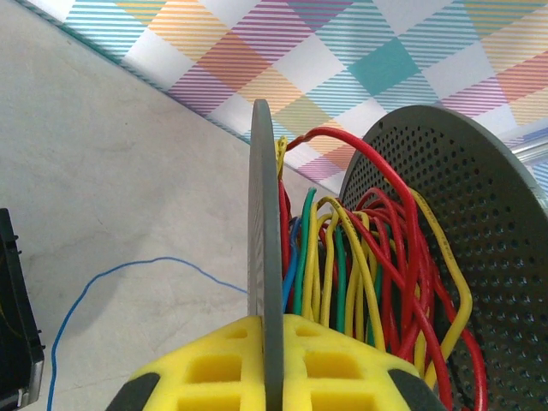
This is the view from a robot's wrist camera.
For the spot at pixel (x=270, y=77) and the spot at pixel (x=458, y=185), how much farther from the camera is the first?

464 millimetres.

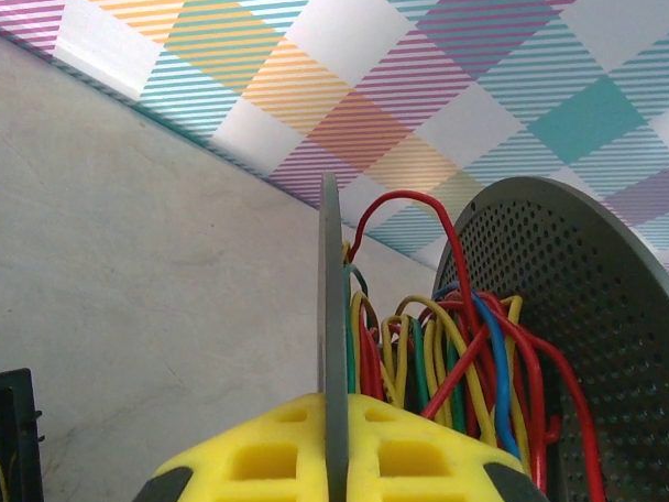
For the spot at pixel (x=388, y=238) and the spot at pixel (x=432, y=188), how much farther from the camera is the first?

91 millimetres.

